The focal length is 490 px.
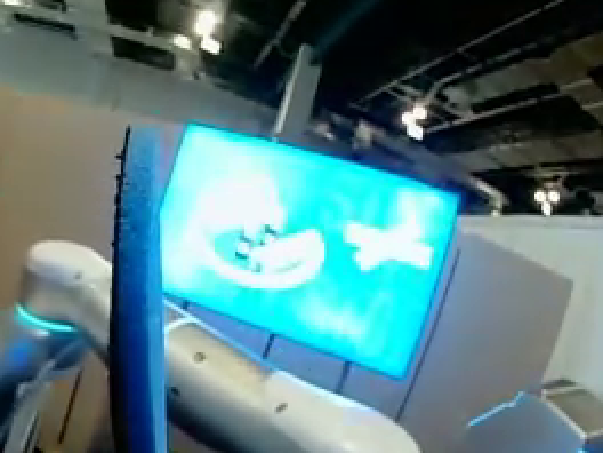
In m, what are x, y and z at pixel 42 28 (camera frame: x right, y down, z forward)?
(-4.020, -3.422, 6.693)

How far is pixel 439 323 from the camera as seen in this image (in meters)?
2.387

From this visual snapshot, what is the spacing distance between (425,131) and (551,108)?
2429mm

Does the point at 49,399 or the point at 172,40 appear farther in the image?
the point at 172,40

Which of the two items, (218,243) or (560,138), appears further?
(560,138)

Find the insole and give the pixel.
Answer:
(142, 376)

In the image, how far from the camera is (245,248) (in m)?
1.724

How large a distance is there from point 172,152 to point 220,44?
5796mm

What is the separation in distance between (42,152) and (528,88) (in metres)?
6.076

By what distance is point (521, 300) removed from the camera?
2450mm

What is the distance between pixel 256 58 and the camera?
24.538ft

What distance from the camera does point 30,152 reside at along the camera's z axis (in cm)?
212.2

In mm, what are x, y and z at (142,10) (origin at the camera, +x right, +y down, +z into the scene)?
(-2207, -3364, 6606)

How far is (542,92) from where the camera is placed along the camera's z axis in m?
5.793

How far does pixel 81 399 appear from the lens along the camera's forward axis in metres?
2.072

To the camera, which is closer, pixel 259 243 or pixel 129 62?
pixel 259 243

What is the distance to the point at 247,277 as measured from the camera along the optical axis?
5.608ft

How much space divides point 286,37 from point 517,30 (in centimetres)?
335.3
